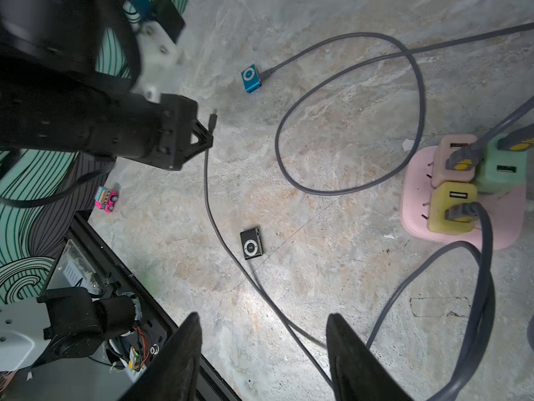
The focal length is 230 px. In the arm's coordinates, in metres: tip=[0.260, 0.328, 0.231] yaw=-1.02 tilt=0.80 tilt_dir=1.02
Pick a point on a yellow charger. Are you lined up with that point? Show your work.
Yellow charger: pixel (452, 194)
Spot straight below the gripper: (334, 278)
Gap right in the image ≈ 0.115 m
Gap up in the image ≈ 0.078 m
Image right, in the arm's axes = (cos(yaw), sin(yaw)) = (cos(-1.02), sin(-1.02)) = (0.523, -0.852)
Image up, in the arm's axes = (-sin(yaw), cos(yaw)) = (0.852, 0.523)
Move = gap right * image right + gap up * image up = 0.115 * (0.523, -0.852) + 0.078 * (0.852, 0.523) = (0.127, -0.057) m
New position = tip + move = (0.260, 0.328) + (0.127, -0.057) = (0.387, 0.271) m
Length of the move = sqrt(0.127^2 + (-0.057)^2) = 0.139 m
Lined up (within 0.02 m)? 0.139 >= 0.02, so no
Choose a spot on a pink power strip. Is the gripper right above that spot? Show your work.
Pink power strip: pixel (505, 205)
Spot straight below the gripper: (334, 278)
Gap right in the image ≈ 0.168 m
Gap up in the image ≈ 0.073 m
Image right, in the arm's axes = (cos(yaw), sin(yaw)) = (cos(-1.02), sin(-1.02)) = (0.523, -0.852)
Image up, in the arm's axes = (-sin(yaw), cos(yaw)) = (0.852, 0.523)
Move = gap right * image right + gap up * image up = 0.168 * (0.523, -0.852) + 0.073 * (0.852, 0.523) = (0.150, -0.105) m
New position = tip + move = (0.260, 0.328) + (0.150, -0.105) = (0.410, 0.223) m
Length of the move = sqrt(0.150^2 + (-0.105)^2) = 0.183 m
Lined up (within 0.02 m)? 0.183 >= 0.02, so no
